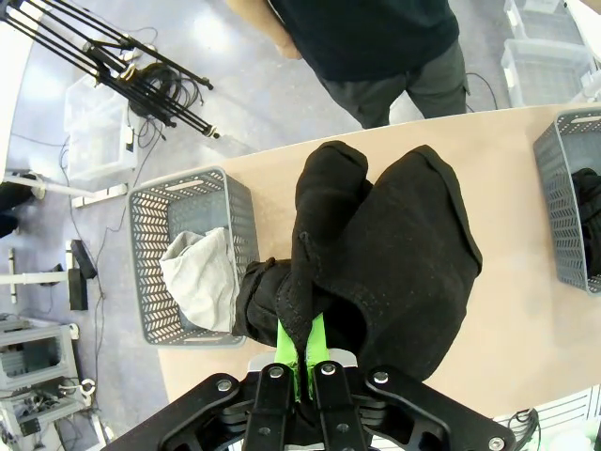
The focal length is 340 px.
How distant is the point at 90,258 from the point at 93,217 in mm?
266

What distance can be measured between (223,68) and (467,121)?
5.026ft

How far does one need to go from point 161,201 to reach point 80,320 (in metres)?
1.82

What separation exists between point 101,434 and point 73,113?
7.423 ft

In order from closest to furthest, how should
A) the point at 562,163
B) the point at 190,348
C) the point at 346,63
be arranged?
1. the point at 562,163
2. the point at 190,348
3. the point at 346,63

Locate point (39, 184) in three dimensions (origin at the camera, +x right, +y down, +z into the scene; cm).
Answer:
(-143.7, -22.9, 147.9)

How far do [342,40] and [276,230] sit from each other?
397mm

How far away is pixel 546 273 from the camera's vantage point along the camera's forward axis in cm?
51.2

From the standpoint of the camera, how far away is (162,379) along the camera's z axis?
5.546 ft

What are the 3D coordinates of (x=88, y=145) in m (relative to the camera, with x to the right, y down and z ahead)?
(-1.412, -0.541, 1.926)

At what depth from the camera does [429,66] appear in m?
0.70

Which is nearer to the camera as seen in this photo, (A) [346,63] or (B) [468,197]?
(B) [468,197]

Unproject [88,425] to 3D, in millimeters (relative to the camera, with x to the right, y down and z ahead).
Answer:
(-1557, 1472, 1845)

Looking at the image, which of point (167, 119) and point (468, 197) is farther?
point (167, 119)

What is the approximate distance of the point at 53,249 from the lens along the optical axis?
2006mm

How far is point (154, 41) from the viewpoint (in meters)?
1.89

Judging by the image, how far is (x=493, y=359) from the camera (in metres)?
0.53

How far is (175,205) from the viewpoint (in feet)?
2.33

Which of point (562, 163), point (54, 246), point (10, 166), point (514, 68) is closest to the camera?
point (562, 163)

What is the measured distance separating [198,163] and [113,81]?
0.67 meters

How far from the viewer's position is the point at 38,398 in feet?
5.14

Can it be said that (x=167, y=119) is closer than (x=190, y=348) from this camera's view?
No

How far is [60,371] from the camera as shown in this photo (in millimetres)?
1655
